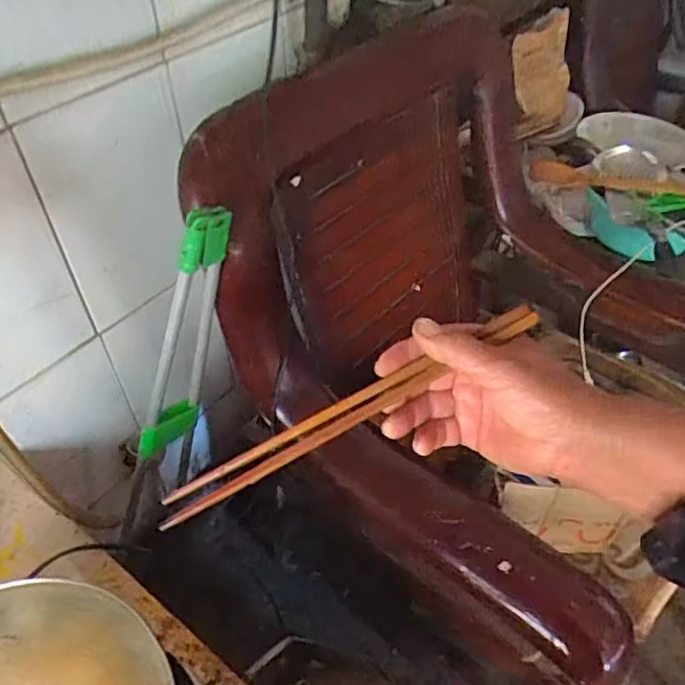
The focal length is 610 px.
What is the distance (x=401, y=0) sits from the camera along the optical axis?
1088 millimetres

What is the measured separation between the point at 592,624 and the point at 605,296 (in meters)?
0.597

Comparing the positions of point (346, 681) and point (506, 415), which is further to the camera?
point (346, 681)

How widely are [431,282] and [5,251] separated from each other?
28.67 inches

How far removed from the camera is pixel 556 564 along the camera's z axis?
0.726 meters

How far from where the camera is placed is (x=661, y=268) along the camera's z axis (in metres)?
1.111

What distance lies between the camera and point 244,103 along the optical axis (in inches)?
27.22

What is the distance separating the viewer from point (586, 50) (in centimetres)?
148.2

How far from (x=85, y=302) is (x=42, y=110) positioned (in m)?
0.248

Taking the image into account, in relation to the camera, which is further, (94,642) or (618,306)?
(618,306)

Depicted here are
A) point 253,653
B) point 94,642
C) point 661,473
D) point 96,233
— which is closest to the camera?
point 661,473

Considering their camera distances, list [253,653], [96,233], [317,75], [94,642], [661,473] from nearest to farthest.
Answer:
[661,473] < [94,642] < [96,233] < [317,75] < [253,653]

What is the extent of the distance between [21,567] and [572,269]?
3.378ft

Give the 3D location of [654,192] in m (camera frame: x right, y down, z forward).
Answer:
(0.590, -0.284, 1.160)

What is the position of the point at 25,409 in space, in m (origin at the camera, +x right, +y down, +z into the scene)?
(-0.430, 0.091, 0.831)

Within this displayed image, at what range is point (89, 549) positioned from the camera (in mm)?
692

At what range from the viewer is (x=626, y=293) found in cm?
109.5

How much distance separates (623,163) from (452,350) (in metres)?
1.063

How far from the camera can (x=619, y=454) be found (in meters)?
0.343

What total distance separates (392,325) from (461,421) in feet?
2.458

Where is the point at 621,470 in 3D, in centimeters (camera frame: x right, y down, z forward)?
(15.8, 7.2, 34.7)

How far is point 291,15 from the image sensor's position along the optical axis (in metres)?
0.929
